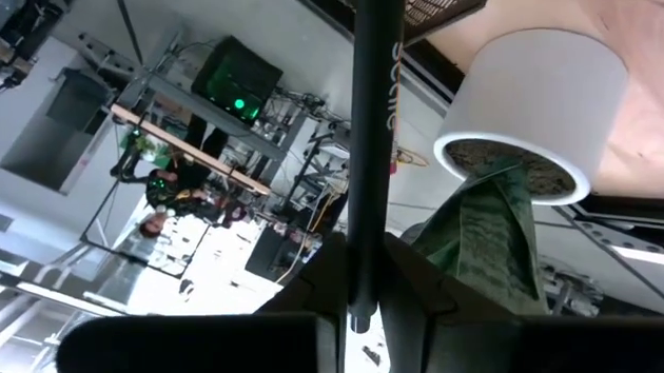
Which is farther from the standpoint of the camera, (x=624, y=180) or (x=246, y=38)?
(x=246, y=38)

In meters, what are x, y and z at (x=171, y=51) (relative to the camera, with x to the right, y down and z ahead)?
(-1.276, -1.075, 2.705)

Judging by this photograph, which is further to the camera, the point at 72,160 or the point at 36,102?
the point at 72,160

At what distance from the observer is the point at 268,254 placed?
279.0cm

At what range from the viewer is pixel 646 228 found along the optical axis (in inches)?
12.44

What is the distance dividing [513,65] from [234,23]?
2327 millimetres

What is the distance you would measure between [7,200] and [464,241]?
5.651 metres

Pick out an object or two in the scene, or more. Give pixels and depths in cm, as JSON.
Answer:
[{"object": "black pen", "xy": [370, 124], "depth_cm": 7.7}]

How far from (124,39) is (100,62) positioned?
1.091 metres

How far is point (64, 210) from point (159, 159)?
8.767 feet

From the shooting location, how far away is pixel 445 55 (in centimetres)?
25.8

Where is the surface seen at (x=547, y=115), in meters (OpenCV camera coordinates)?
(0.114, -0.038, 0.180)

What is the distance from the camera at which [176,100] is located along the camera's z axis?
247.5cm

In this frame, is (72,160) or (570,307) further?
(72,160)

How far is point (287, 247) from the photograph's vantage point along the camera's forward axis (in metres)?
2.806

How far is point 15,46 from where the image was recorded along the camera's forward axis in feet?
8.399

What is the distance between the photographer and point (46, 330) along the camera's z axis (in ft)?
9.853

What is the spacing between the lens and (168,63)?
107.78 inches
